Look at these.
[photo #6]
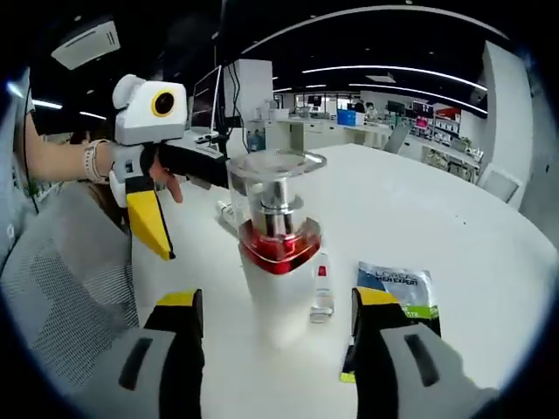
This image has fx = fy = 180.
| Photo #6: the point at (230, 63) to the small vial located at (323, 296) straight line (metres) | 5.15 |
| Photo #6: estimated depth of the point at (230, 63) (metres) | 3.45 |
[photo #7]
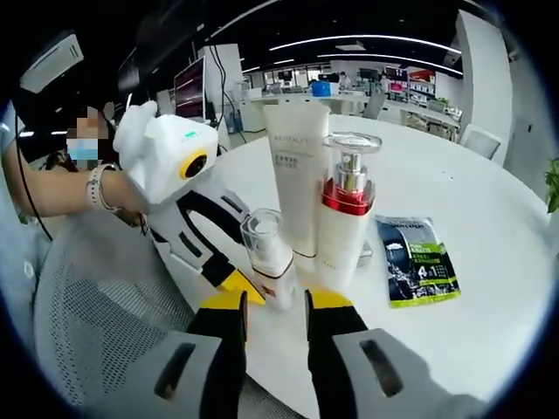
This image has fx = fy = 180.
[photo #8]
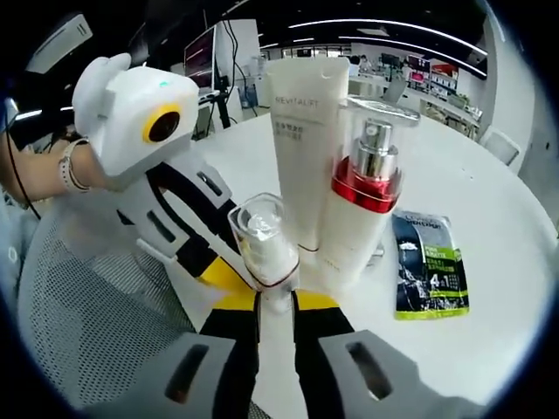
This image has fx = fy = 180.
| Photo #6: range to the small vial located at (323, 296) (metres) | 0.16 |
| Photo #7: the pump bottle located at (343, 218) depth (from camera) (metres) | 0.13 |
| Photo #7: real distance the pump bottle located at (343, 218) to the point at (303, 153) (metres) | 0.06 |
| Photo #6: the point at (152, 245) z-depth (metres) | 0.09 |
